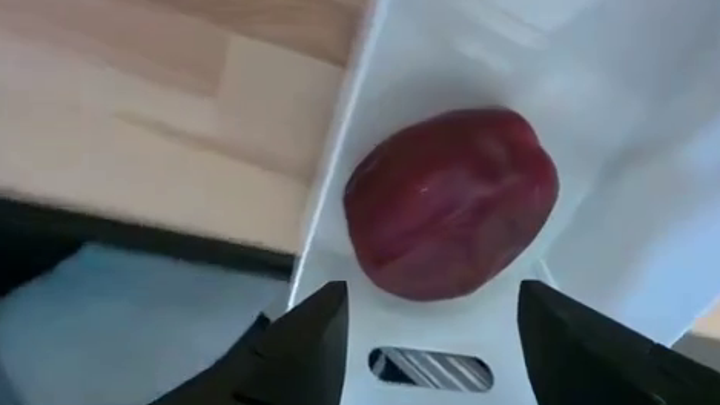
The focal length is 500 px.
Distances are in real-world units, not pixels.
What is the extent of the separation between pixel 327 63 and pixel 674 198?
14.8 centimetres

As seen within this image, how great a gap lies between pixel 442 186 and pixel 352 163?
5.6cm

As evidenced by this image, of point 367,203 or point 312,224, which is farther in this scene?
point 312,224

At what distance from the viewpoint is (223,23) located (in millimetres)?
184

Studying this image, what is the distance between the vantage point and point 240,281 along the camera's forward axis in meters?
0.259

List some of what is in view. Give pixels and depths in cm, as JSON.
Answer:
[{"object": "dark red patty", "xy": [450, 203], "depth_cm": 17.5}, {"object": "white tray", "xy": [647, 134], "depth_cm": 20.6}]

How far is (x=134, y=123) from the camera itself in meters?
0.207

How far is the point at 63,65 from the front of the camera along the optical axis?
191 mm

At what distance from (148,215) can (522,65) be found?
178mm

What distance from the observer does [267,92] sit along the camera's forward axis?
202 mm

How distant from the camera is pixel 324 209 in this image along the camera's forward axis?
23.4cm

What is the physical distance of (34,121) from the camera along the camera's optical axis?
204mm

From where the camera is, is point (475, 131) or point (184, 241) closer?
point (475, 131)

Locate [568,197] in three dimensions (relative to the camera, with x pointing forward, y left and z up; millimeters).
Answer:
(229, -99, 3)

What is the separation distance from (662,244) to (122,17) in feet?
0.730

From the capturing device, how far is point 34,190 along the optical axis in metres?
0.225

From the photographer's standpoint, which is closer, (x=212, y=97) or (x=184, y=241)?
(x=212, y=97)

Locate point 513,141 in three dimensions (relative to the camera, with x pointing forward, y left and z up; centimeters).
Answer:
(17.3, -5.4, 2.1)
